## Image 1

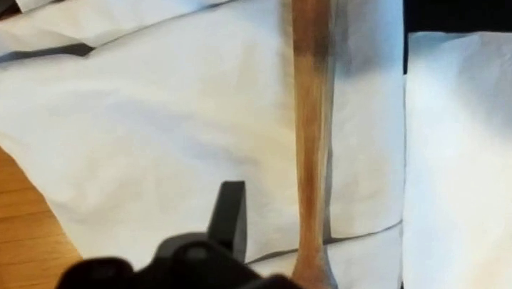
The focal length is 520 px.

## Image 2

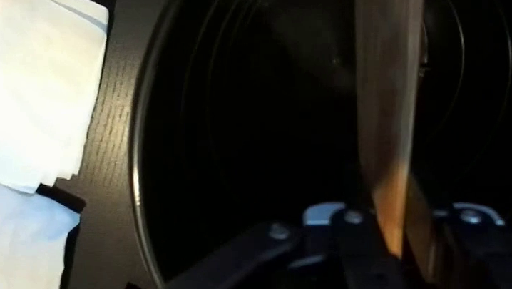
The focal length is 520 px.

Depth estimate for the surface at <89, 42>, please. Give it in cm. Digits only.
43
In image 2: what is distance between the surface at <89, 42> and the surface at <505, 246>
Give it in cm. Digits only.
39
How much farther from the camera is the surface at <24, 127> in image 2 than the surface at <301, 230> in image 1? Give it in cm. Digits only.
19
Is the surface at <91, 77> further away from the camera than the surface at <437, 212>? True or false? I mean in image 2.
true
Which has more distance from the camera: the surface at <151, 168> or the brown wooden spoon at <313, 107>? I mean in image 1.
surface at <151, 168>
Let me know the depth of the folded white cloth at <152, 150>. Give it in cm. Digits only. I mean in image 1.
28
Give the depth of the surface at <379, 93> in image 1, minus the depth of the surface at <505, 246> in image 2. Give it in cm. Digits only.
15
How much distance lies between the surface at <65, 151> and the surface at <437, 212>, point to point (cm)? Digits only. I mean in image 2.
40
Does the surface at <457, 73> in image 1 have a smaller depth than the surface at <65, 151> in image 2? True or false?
true
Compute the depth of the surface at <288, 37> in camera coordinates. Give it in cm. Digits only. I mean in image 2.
45
